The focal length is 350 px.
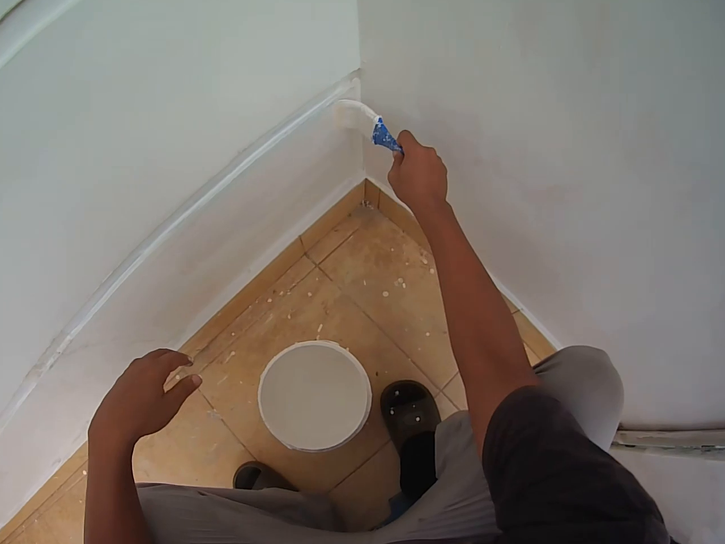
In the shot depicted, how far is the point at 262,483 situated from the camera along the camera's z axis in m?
0.62

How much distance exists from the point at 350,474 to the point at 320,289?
0.42 m

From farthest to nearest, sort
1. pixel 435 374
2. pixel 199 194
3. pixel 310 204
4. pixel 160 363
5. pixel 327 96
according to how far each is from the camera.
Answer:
pixel 435 374 > pixel 310 204 > pixel 327 96 > pixel 199 194 > pixel 160 363

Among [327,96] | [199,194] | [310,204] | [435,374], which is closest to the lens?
[199,194]

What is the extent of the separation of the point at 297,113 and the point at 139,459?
0.84 meters

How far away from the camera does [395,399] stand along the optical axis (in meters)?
0.69

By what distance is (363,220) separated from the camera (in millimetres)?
841

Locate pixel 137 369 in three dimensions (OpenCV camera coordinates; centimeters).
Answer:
(-23.1, 10.4, 29.9)

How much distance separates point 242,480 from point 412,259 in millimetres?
624

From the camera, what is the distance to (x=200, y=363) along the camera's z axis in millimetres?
727

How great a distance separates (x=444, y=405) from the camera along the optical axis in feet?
2.33

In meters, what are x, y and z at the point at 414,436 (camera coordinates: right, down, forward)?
(0.112, 0.318, 0.627)

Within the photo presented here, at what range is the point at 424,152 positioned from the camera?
0.46 m

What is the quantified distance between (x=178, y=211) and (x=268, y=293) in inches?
14.96

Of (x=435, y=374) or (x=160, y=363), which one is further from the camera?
(x=435, y=374)

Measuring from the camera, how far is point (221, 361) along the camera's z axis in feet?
2.40

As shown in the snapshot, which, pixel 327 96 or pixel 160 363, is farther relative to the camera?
pixel 327 96

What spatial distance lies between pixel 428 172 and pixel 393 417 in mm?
476

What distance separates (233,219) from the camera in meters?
0.53

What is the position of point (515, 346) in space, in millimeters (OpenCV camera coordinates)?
(178, 82, 367)

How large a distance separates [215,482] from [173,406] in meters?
0.48

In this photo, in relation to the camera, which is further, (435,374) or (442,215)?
(435,374)

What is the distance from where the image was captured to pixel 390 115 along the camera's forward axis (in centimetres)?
50.8
